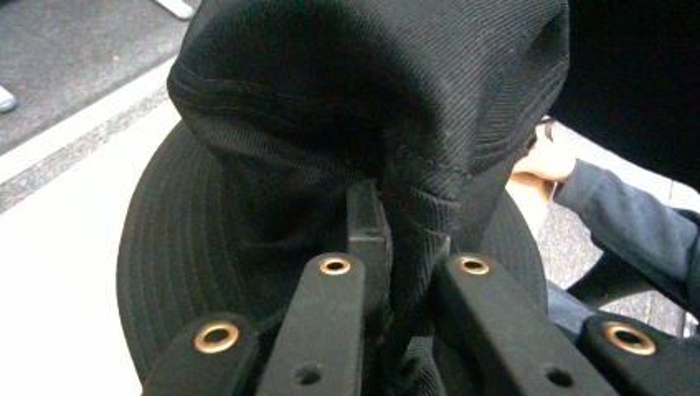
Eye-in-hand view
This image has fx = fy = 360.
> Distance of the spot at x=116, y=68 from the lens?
~1393 millimeters.
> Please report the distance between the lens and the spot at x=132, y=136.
~528 millimeters.
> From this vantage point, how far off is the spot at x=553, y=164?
~576 millimeters.
